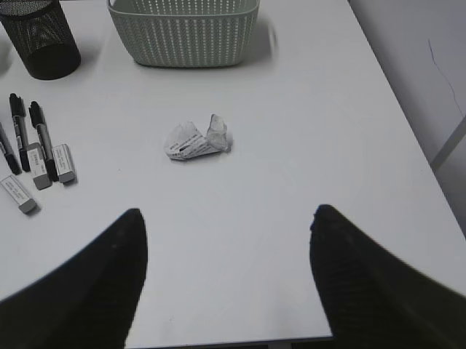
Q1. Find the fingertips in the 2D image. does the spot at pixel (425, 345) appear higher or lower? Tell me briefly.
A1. The spot at pixel (425, 345) is lower in the 2D image.

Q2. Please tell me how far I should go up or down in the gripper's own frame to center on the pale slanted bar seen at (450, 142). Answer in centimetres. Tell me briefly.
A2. Move 8.8 cm down.

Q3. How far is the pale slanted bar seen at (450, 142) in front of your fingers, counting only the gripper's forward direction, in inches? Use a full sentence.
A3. Projected onto the approach axis, the distance from the fingertips to the pale slanted bar seen at (450, 142) comes to 12.0 in.

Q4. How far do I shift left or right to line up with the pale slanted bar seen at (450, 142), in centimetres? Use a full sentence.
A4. Relative to the jaws, the side-to-side position of the pale slanted bar seen at (450, 142) is 27.4 cm right.

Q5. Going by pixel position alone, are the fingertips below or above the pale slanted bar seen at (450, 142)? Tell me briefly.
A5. In the picture, the fingertips are below the pale slanted bar seen at (450, 142).

